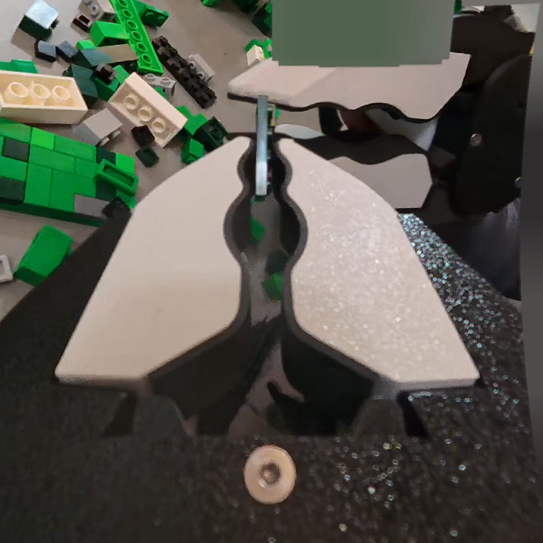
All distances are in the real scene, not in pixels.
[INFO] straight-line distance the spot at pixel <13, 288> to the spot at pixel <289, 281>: 3.7 inches
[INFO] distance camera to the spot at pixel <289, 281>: 3.2 inches
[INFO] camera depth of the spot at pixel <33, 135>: 5.7 inches
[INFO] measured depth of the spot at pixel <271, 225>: 9.2 inches
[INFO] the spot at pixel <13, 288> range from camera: 5.2 inches
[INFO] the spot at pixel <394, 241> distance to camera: 3.5 inches
